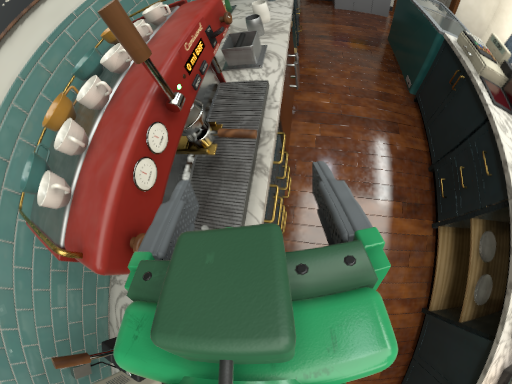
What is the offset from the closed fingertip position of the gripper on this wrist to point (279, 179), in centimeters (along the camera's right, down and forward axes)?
(12.8, -6.1, 91.5)

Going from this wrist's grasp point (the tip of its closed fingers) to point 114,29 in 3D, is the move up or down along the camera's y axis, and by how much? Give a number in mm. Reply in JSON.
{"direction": "up", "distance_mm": 186}

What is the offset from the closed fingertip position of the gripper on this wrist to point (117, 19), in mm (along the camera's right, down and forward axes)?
(-155, -192, -26)

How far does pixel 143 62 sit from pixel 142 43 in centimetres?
3.1

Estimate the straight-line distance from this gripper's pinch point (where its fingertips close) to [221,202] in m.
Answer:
0.478

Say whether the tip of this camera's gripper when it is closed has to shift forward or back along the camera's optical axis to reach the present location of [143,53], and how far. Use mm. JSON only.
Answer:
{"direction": "forward", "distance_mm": 36}

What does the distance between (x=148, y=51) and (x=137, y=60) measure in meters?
0.019

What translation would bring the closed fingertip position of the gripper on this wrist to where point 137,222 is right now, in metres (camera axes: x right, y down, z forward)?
(-0.184, 0.053, 0.122)

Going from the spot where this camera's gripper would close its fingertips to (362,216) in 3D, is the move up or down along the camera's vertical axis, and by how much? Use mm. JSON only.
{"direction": "down", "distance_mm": 18}

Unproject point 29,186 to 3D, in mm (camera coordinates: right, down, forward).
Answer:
(-467, -11, 228)

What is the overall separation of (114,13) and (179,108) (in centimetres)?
19.8

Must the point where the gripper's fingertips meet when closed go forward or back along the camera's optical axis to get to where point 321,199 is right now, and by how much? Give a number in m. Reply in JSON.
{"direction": "back", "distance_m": 0.028}

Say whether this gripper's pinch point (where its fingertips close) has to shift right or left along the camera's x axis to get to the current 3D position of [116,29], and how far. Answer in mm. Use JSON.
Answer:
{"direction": "left", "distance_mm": 161}

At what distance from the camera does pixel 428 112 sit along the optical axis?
4.111ft

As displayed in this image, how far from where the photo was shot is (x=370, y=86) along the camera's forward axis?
1.669m

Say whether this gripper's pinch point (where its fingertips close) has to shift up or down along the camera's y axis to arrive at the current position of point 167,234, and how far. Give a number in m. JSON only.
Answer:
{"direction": "down", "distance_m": 0.029}

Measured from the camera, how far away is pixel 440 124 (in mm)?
1089

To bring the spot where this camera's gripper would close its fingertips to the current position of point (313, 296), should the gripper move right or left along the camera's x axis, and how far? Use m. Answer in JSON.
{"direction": "right", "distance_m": 0.022}

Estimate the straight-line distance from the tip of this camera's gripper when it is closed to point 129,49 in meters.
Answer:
0.237

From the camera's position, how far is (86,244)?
8.50 inches
